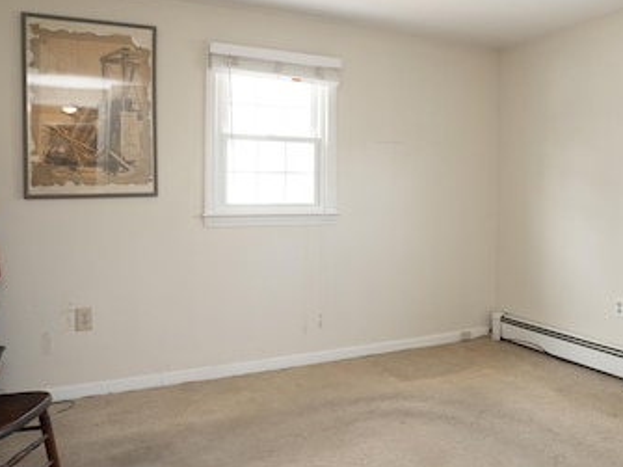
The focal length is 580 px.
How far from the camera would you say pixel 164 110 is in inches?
148

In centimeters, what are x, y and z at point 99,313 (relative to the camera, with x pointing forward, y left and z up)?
(371, 123, -46)

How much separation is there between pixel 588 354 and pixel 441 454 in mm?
1695

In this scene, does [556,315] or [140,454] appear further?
[556,315]

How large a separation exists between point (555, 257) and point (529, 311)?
0.52 meters

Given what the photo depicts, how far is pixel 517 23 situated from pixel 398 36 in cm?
90

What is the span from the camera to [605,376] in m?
3.64

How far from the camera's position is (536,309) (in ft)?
14.3

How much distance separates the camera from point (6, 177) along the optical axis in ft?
11.5

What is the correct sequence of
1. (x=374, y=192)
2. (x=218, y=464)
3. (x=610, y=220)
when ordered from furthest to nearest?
(x=374, y=192) → (x=610, y=220) → (x=218, y=464)

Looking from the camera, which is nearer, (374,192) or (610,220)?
(610,220)

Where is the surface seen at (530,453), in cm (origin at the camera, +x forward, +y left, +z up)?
(265, -102, -101)

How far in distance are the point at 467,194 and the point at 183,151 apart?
7.34 feet

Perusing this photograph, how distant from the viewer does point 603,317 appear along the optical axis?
3.76 meters

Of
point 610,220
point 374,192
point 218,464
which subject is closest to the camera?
point 218,464

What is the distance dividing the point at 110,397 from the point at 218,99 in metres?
1.91

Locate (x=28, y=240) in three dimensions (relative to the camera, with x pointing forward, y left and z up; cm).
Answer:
(356, 156, -3)

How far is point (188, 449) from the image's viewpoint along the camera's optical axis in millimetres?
2913

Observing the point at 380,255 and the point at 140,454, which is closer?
the point at 140,454

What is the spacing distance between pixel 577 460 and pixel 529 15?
274cm

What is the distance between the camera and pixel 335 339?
4259 millimetres

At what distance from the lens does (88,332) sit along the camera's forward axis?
3.70 m

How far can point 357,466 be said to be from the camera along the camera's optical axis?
264 centimetres
